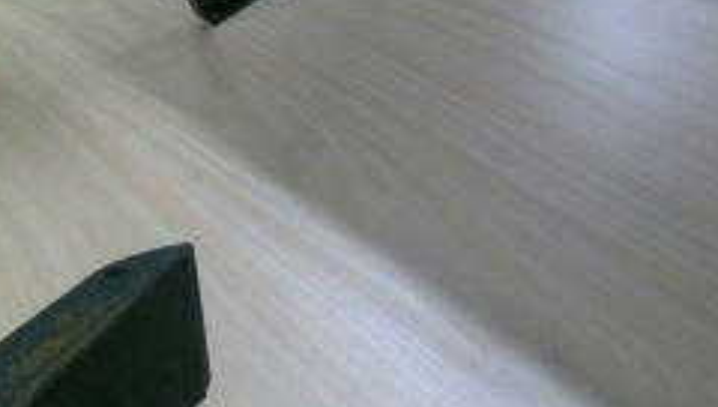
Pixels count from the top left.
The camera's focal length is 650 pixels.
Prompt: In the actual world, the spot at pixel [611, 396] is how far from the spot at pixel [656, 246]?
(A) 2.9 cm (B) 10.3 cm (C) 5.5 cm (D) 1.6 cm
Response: C

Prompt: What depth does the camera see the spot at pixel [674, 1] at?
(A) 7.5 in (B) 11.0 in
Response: B

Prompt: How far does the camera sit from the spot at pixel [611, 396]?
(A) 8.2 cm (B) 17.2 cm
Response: B

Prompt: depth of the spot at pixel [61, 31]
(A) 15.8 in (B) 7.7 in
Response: A

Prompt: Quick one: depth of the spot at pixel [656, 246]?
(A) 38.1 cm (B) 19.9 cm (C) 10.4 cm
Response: B

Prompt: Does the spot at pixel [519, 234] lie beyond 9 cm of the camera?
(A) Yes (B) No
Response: A

